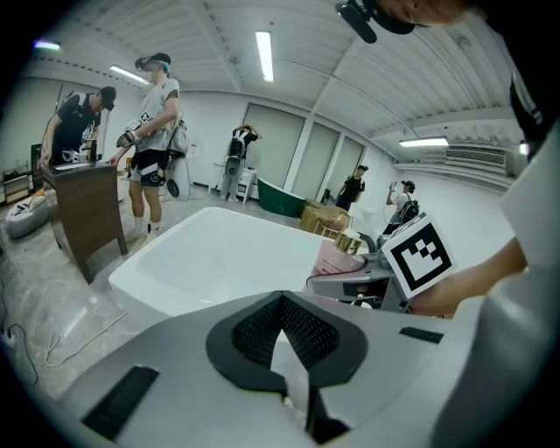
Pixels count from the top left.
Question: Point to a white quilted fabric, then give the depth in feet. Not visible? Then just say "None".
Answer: None

